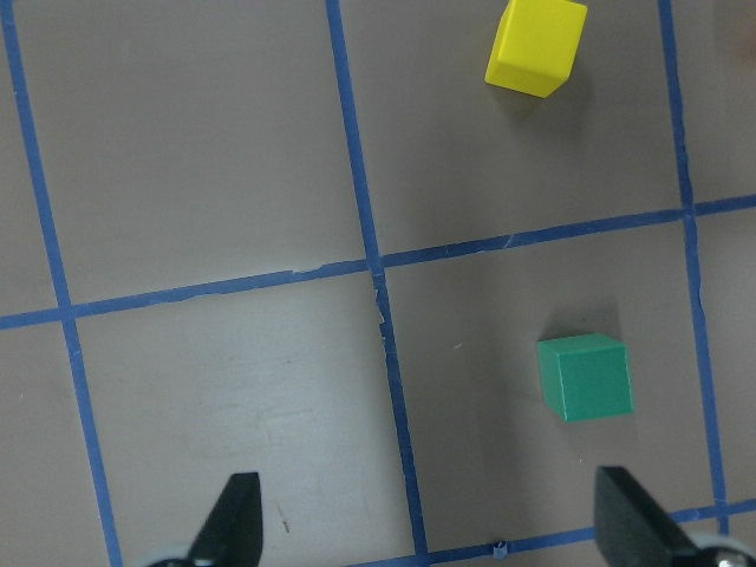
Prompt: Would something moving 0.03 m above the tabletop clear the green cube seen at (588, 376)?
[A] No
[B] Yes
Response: [A]

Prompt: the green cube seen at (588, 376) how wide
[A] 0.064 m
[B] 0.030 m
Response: [A]

